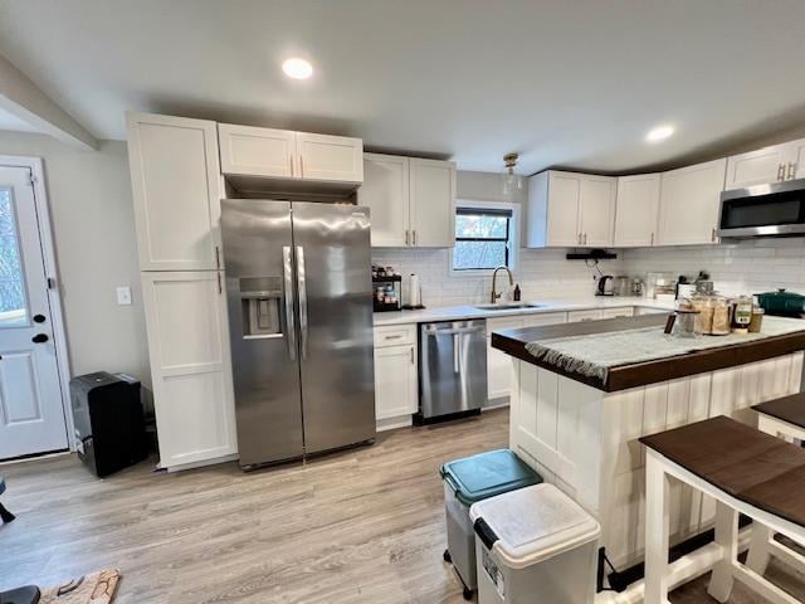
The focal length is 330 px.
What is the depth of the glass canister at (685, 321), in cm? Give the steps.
Endpoints: (685, 309), (685, 337)
Actual size ≈ 12.7 cm
Size in the image = 337 - 309 = 28 px
Depth = focal length · actual size / size in the image = 330 · 12.7 / 28 = 149.7 cm
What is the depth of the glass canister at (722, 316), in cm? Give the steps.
Endpoints: (722, 297), (720, 335)
Actual size ≈ 17.4 cm
Size in the image = √((722 - 720)² + (335 - 297)²) = 38 px
Depth = focal length · actual size / size in the image = 330 · 17.4 / 38 = 151.1 cm
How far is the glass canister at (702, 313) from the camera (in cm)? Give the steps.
Endpoints: (702, 296), (702, 334)
Actual size ≈ 17.5 cm
Size in the image = 334 - 296 = 38 px
Depth = focal length · actual size / size in the image = 330 · 17.5 / 38 = 152.0 cm
